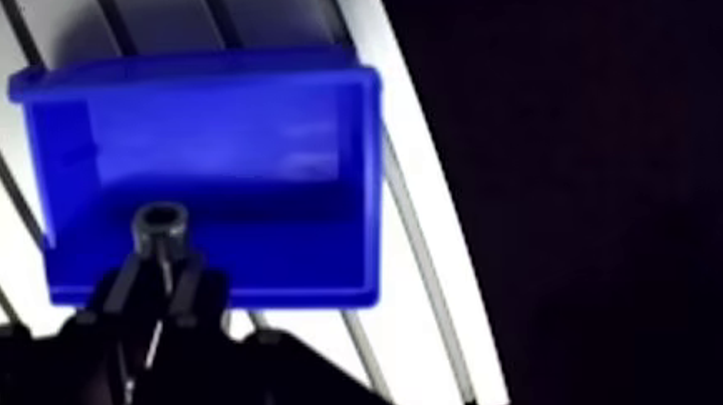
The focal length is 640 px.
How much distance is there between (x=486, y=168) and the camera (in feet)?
4.122

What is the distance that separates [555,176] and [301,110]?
1056 millimetres

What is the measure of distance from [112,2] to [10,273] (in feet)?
0.575

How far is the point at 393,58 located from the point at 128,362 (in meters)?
0.215

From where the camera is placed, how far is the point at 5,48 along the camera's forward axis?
0.952 feet

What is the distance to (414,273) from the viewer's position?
35.2 cm

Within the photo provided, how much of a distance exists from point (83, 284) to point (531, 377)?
1386 millimetres

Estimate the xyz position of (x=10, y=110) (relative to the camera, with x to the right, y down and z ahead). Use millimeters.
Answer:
(-187, -51, 303)

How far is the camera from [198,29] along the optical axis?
295mm

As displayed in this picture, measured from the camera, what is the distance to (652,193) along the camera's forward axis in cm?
131.1

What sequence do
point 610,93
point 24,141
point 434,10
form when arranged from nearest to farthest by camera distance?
point 24,141 → point 434,10 → point 610,93

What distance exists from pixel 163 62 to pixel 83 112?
2.43 inches

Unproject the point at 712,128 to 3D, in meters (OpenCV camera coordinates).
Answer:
(0.792, -0.165, 1.267)

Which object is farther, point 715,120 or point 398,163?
point 715,120

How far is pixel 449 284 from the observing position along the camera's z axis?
0.357 m

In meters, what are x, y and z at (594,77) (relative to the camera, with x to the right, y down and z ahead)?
(0.469, -0.248, 1.198)

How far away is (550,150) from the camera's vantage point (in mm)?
1252

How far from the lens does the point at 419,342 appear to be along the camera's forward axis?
14.56 inches

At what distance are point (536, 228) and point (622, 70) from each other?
1.238 feet

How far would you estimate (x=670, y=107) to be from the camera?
4.054ft

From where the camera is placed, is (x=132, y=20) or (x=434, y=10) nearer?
(x=132, y=20)

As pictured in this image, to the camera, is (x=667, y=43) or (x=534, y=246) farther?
(x=534, y=246)

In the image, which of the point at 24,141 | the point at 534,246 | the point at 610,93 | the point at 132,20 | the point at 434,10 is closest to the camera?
the point at 132,20
